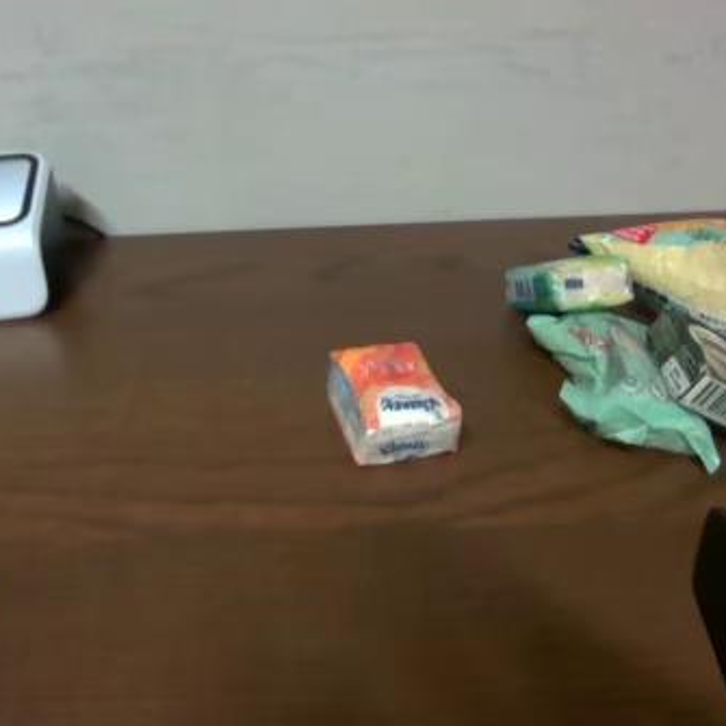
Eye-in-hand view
I need to know whether the small packet near (395, 408) is less than 60 cm from the hand's fingertips. (yes/no) Answer: yes
So how far away from us is the teal packet near (616, 397) in this picture? Answer: Somewhere near 36.2 cm.
Relative to the gripper, how far over to the left or right is the teal packet near (616, 397)? Answer: It's 15.2 cm right.
